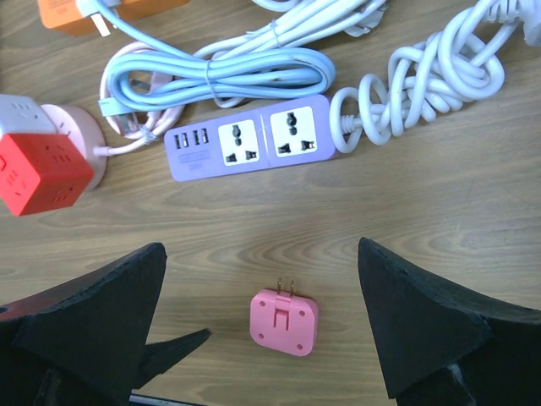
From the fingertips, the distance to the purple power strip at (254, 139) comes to 142 millimeters.
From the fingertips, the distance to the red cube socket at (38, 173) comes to 256 millimeters.
